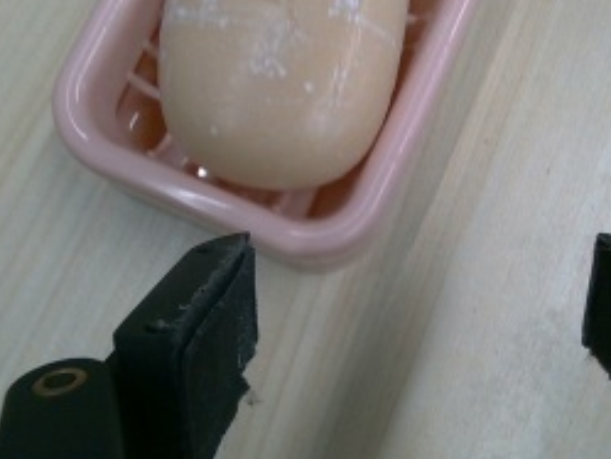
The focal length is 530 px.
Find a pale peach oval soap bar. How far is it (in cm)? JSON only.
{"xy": [285, 11], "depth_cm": 12.0}
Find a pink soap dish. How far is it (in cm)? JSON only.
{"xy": [307, 227], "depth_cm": 12.5}
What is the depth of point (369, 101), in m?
0.12
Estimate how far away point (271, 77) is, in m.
0.12
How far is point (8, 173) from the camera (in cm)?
15.5
